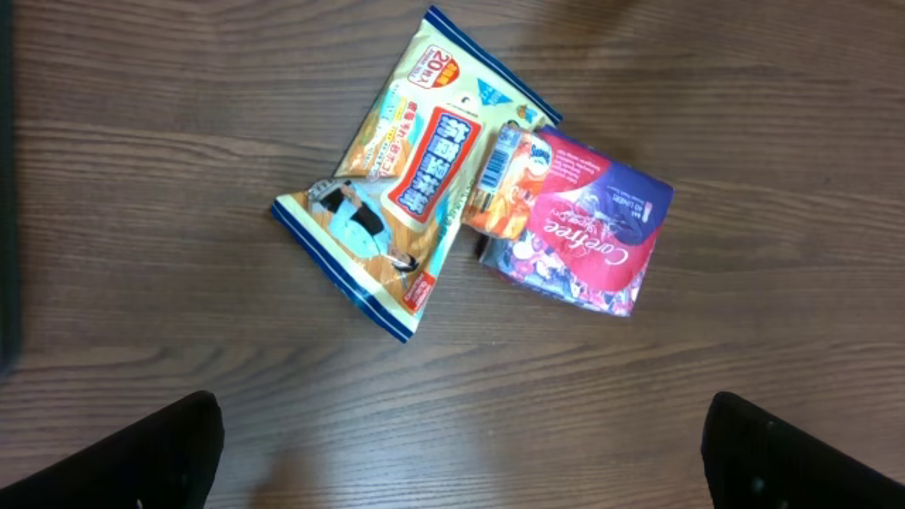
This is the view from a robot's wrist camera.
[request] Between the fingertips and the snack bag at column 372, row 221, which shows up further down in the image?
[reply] the fingertips
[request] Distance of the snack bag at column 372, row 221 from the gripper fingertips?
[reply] 10.0 inches
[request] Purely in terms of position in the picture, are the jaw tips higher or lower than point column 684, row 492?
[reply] higher
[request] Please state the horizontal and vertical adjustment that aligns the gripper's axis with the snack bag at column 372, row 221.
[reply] left: 2.3 inches, down: 2.1 inches
